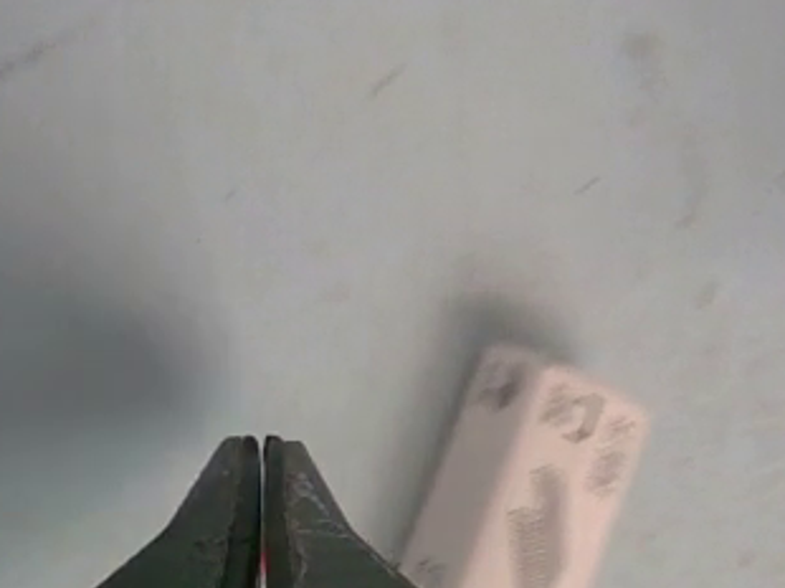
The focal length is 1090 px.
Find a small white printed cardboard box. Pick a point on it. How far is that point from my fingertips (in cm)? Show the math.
Where the fingertips would meet: at (259, 463), depth ≈ 14.9 cm
Small white printed cardboard box: at (538, 467), depth ≈ 18.0 cm
Ahead = object depth − fingertip depth = 18.0 − 14.9 = 3.1 cm
Right of the fingertips ≈ 4.6 cm
Down from the fingertips ≈ 0.4 cm
Straight-line distance = √(ahead² + right² + down²) = √(3.1² + 4.6² + 0.4²) = 5.6 cm
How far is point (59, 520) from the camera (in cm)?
14.9
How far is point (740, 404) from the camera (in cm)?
23.4
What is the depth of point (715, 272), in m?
0.224
